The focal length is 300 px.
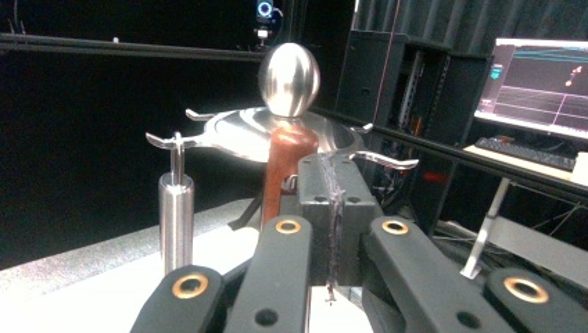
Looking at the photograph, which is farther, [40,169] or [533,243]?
[533,243]

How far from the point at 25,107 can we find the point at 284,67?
1.251 meters

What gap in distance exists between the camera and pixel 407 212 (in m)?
2.168

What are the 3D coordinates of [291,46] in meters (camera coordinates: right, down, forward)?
(0.000, -0.060, 0.149)

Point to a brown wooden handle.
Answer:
(284, 167)

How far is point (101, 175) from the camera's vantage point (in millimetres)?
1268

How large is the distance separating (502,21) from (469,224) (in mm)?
1261

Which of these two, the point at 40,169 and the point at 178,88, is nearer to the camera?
the point at 40,169

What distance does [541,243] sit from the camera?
4.438ft

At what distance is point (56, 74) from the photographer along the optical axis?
1.023 metres

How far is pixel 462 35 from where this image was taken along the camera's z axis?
1820mm

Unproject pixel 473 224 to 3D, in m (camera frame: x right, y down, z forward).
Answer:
(1.225, 0.385, 2.025)

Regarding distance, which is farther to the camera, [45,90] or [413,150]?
[413,150]

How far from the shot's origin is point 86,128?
1154 millimetres

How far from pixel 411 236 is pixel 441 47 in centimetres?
195.7

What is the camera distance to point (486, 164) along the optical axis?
960 mm

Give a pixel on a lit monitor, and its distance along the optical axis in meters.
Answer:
(537, 77), 1.232 meters

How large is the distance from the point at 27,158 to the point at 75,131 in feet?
0.584

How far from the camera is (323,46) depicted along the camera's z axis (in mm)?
1457
